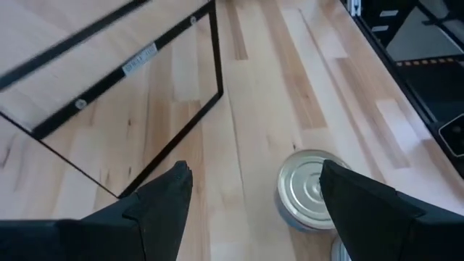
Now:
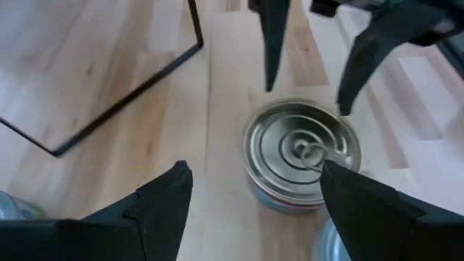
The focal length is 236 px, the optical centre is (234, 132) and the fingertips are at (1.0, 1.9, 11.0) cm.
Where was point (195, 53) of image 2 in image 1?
[217, 101]
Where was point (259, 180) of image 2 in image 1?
[292, 211]
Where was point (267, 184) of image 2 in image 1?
[297, 214]
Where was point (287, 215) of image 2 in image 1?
[311, 234]
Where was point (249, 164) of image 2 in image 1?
[284, 198]
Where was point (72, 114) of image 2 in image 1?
[125, 162]
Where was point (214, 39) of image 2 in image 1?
[230, 88]
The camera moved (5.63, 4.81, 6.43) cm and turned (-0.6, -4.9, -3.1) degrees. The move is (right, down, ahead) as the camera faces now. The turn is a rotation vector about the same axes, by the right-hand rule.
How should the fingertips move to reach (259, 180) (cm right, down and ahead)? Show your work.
Same point in image 1: (292, 211)
Lens distortion: small
Without the rotation = (292, 211) rotated by (0.6, 4.9, 3.1) degrees = (309, 214)
Disparity in x = 309 − 259 = 50 px
Pixels from centre = 309 − 234 = 75 px
Depth = (focal length × move right − pixels from centre × move ahead) / disparity = (236 × 5.63 − 75 × 6.43) / 50 = (1328.68 − 482.25) / 50 = 846.43 / 50 = 16.9 cm
Right of the camera = (x − centre x) × depth / focal length = (259 − 234) × 16.9 / 236 = 1.8 cm
Down from the camera = (y − centre y) × depth / focal length = (180 − 132) × 16.9 / 236 = 3.4 cm
From the fingertips = (right, down, depth) − fingertips = (1.8, 3.4, 16.9) − (1.0, 1.9, 11.0) = (0.8, 1.5, 5.9) cm
Between the fingers? no
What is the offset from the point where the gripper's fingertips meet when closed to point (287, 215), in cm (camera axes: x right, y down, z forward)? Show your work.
Same point in image 1: (311, 234)
Lens distortion: small
Without the rotation = (311, 234) rotated by (0.6, 4.9, 3.1) degrees = (328, 239)
Disparity in x = 328 − 287 = 41 px
Pixels from centre = 328 − 234 = 94 px
Depth = (focal length × move right − pixels from centre × move ahead) / disparity = (236 × 5.63 − 94 × 6.43) / 41 = (1328.68 − 604.42) / 41 = 724.26 / 41 = 17.7 cm
Right of the camera = (x − centre x) × depth / focal length = (287 − 234) × 17.7 / 236 = 4.0 cm
Down from the camera = (y − centre y) × depth / focal length = (215 − 132) × 17.7 / 236 = 6.2 cm
From the fingertips = (right, down, depth) − fingertips = (4.0, 6.2, 17.7) − (1.0, 1.9, 11.0) = (3.0, 4.3, 6.7) cm
Between the fingers? no
